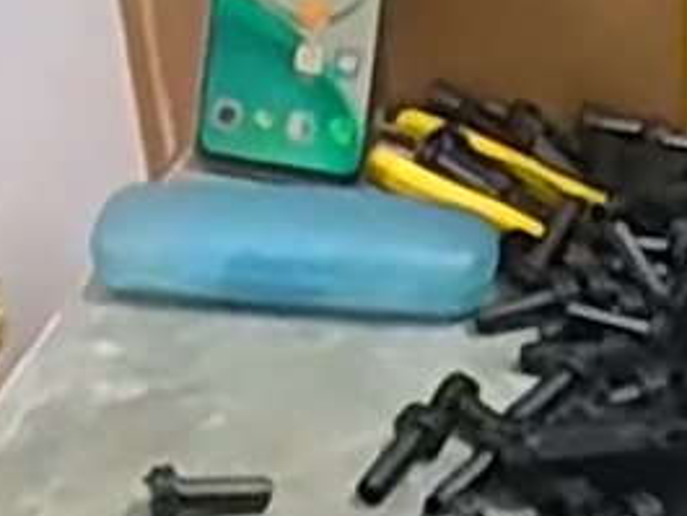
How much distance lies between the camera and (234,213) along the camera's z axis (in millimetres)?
767

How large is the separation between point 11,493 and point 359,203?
186mm

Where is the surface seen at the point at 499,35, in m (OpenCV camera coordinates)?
(0.068, -0.098, 0.878)

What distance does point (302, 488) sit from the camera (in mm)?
661

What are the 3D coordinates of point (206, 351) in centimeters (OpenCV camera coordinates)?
(-5.1, 3.4, 73.7)

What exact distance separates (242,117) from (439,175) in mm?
89

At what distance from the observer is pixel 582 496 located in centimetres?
64.1

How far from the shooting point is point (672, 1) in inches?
33.36

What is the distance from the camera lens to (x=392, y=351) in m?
0.734

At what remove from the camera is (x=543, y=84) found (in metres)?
0.881

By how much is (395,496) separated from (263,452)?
0.157 feet

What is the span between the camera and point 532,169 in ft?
2.691

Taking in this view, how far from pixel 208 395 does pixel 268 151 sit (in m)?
0.174

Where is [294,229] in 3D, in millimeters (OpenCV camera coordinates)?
(-19, -11, 760)

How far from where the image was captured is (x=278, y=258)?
0.758 m

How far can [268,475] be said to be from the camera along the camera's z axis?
2.177 feet
